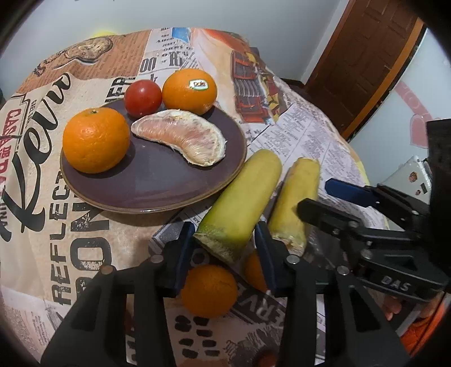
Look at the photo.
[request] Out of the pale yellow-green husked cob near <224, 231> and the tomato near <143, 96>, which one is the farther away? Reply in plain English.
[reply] Measured from the camera, the farther of the pale yellow-green husked cob near <224, 231> and the tomato near <143, 96> is the tomato.
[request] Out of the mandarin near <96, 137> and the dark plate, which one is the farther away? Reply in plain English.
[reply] Measured from the camera, the farther of the mandarin near <96, 137> and the dark plate is the dark plate.
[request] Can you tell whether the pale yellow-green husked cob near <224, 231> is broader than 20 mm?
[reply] Yep
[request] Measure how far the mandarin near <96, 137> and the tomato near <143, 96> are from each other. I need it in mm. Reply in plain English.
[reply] The distance of the mandarin near <96, 137> from the tomato near <143, 96> is about 90 mm.
